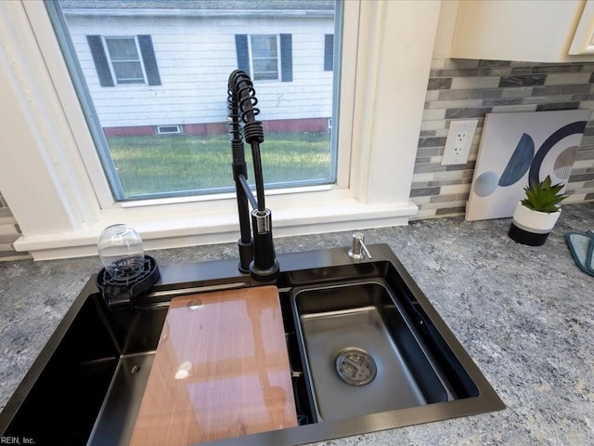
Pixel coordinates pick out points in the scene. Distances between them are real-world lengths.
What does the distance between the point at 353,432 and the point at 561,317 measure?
0.57 m

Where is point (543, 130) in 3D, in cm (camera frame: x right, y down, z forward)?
(78, -29, 100)

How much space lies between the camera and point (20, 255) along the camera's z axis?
97 cm

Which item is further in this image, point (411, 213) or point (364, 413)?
point (411, 213)

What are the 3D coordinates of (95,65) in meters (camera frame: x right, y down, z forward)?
(-0.53, -0.41, 0.84)

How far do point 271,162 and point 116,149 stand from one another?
466 mm

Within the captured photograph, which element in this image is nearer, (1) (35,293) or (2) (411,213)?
(1) (35,293)

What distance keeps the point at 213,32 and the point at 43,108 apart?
478mm

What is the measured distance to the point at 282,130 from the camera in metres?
1.00

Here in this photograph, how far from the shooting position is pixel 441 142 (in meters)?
1.00

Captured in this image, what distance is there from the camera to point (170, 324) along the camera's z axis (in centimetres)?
71

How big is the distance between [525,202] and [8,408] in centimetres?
129

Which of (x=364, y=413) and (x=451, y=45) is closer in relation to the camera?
(x=364, y=413)

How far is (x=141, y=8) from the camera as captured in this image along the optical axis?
2.62 ft

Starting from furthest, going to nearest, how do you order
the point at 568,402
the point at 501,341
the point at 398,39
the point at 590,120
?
1. the point at 590,120
2. the point at 398,39
3. the point at 501,341
4. the point at 568,402

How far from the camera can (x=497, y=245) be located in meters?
0.97

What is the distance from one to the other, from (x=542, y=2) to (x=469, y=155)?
47 centimetres

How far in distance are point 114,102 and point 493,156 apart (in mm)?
1149

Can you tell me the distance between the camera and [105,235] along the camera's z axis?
2.81 ft

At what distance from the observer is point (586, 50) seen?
1.94 feet

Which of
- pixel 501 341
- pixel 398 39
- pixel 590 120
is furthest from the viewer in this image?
pixel 590 120

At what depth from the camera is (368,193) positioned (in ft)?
3.40

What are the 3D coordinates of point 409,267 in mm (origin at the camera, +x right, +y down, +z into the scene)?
(314, 123, 886)
